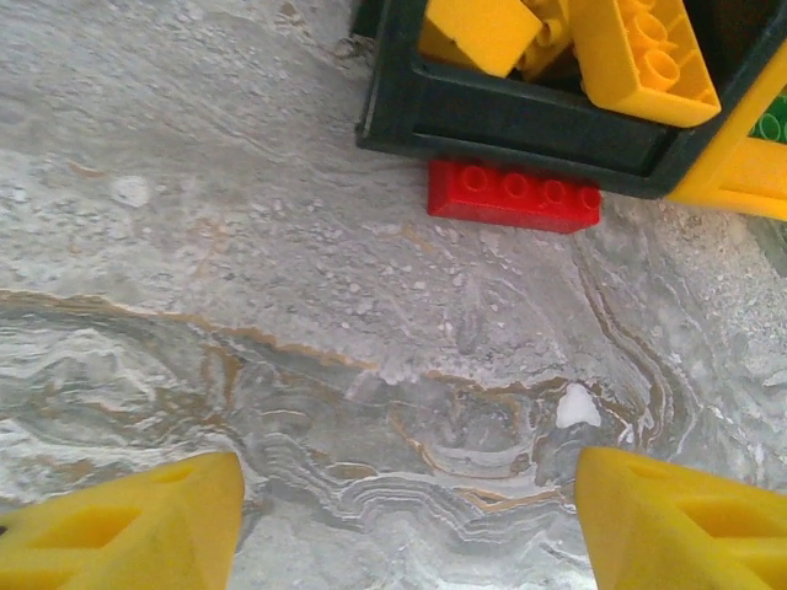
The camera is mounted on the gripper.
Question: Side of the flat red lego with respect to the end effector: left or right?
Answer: right

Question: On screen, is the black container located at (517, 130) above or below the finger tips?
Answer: Above.

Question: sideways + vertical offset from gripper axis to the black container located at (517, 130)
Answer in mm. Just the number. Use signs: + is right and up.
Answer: [35, 53]

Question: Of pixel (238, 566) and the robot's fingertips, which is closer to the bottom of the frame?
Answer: Pixel (238, 566).

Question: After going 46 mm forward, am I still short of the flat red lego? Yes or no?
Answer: Yes.

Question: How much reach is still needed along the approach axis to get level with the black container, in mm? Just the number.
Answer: 94

